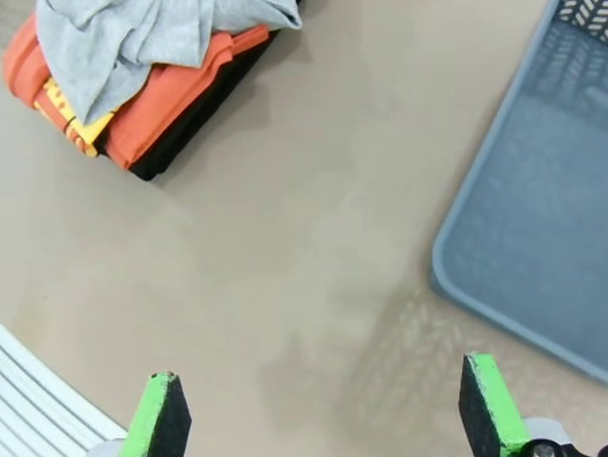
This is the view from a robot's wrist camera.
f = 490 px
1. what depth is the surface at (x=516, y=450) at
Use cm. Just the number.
9.0
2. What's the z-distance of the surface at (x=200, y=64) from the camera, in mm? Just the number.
321
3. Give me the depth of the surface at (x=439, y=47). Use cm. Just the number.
39.8
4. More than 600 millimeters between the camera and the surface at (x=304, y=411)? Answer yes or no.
No.
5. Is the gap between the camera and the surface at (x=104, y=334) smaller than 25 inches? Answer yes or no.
Yes.
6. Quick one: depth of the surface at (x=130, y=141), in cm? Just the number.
33.8
